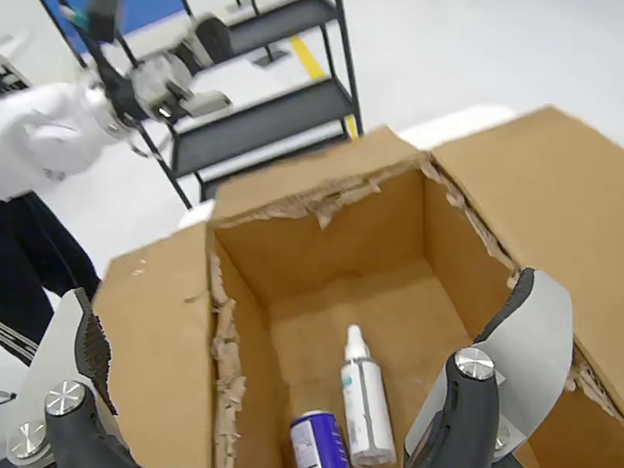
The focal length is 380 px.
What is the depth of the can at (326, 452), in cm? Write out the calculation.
Physical span ~ 4.4 cm
Edges: (295, 459), (345, 449)
Apparent span = sqrt((345 - 295)**2 + (459 - 449)**2) = 51 px
Distance from the camera = focal length * physical span / apparent span = 380 * 4.4 / 51 = 32.8 cm
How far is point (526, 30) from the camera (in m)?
1.986
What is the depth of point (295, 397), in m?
0.406
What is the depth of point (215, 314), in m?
0.312
